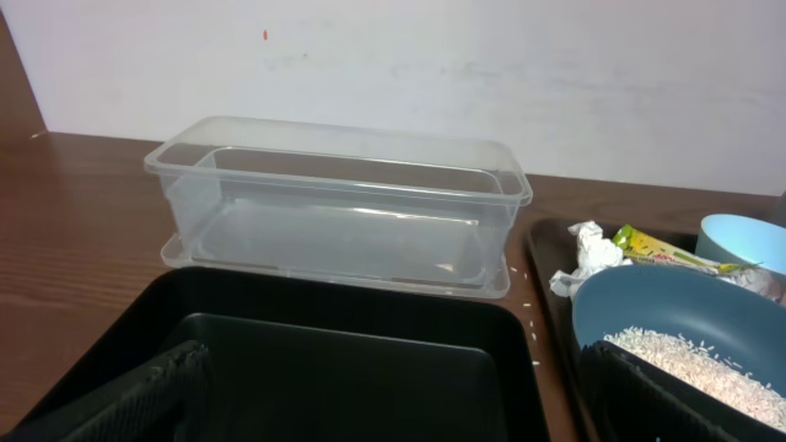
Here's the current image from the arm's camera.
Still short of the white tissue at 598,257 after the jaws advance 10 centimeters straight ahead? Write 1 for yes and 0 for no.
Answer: 1
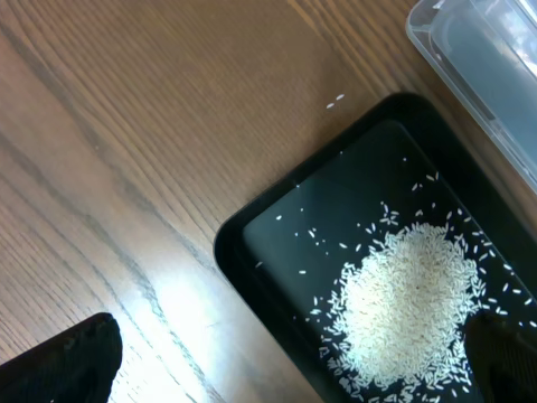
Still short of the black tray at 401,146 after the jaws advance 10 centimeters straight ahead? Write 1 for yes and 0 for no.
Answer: 1
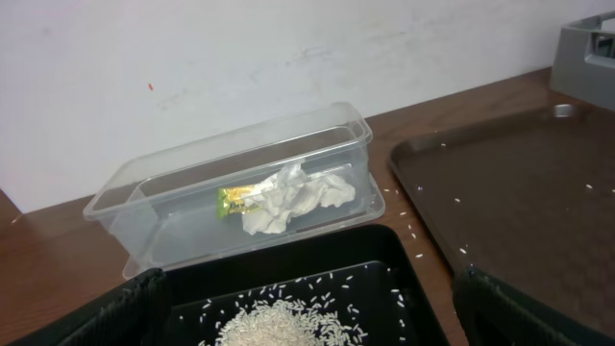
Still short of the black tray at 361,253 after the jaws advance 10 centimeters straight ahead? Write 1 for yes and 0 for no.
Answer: 1
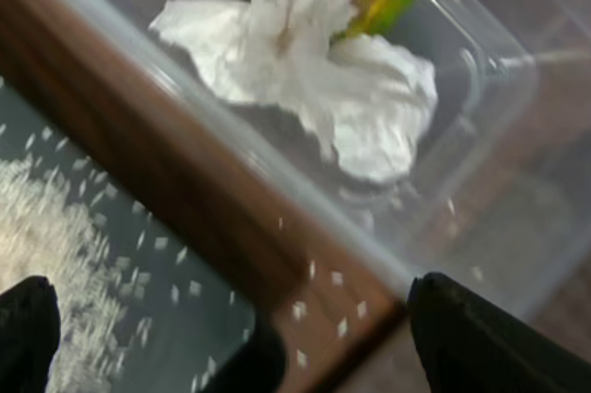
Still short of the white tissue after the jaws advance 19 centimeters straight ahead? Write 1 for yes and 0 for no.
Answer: 0
